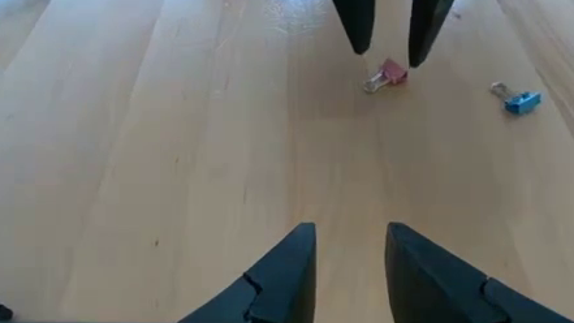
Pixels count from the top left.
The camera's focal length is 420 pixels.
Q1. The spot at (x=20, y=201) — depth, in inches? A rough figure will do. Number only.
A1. 8

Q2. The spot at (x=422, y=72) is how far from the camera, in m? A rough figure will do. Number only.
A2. 0.25

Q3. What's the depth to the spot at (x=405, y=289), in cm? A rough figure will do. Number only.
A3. 9

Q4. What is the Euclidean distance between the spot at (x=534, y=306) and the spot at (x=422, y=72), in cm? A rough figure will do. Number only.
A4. 20

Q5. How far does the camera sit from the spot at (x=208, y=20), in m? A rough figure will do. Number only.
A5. 0.30

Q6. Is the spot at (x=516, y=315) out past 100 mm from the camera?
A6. Nope.

